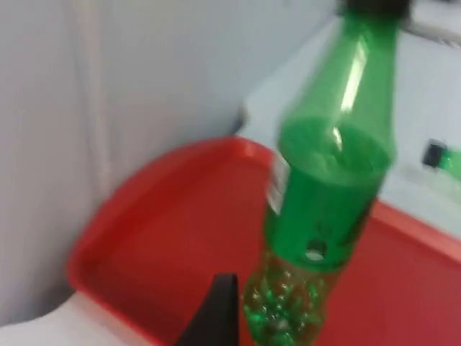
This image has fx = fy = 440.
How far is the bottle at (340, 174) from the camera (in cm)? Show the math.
True span ~ 5.3 cm
Edge pixels: (275, 160), (382, 184)
Span in pixels = sqrt((382 - 275)**2 + (184 - 160)**2) = 110 px
Depth = focal length * true span / span in pixels = 440 * 5.3 / 110 = 21.2 cm
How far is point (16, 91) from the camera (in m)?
0.25
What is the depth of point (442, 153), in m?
0.49
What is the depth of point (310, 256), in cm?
23.8
